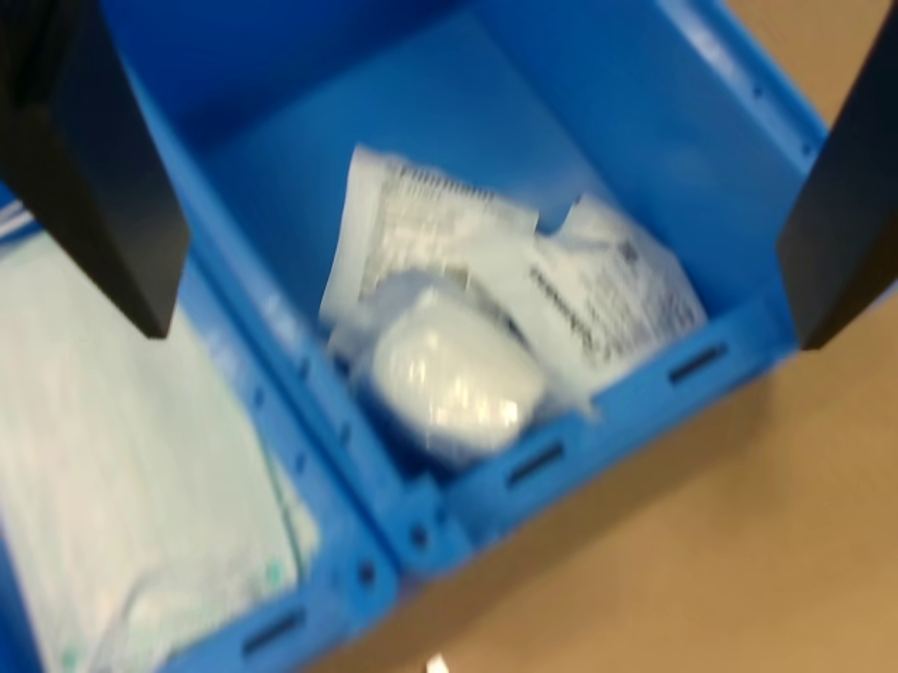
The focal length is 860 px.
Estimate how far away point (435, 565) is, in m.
0.205
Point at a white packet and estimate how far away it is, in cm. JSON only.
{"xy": [597, 297], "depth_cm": 28.3}
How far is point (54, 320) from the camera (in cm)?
34.3
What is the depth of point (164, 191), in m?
0.109
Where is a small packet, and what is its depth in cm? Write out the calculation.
Position in the image: (438, 368)
Edge pixels: (390, 422), (485, 316)
Span in the image = √((485 - 390)² + (422 - 316)²) = 142 px
True span ≈ 4.3 cm
Distance from the camera = focal length · true span / span in the image = 860 · 4.3 / 142 = 26.0 cm
